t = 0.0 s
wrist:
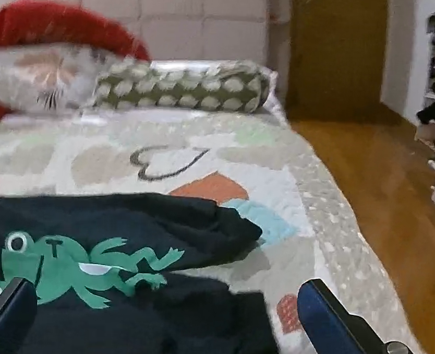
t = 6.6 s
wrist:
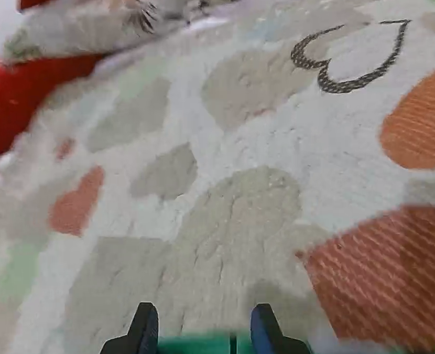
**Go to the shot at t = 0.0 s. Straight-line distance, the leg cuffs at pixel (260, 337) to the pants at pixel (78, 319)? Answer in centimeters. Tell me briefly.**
Best guess: 14.8 cm.

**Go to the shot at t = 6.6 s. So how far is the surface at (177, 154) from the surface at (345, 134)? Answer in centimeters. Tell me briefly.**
Best guess: 14.4 cm.

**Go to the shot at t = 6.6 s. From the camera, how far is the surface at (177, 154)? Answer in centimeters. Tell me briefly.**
Its depth is about 28.3 cm.

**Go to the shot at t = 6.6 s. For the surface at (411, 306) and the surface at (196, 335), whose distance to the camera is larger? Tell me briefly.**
Farther: the surface at (196, 335)

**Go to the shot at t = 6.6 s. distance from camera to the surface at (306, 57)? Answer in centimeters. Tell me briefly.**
I'd say 28.4 cm.

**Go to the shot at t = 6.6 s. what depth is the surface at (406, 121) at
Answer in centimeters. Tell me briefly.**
18.7 cm, roughly.

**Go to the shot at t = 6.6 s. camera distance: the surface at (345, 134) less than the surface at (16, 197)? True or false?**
True

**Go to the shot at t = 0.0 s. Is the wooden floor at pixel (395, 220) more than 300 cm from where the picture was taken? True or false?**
False

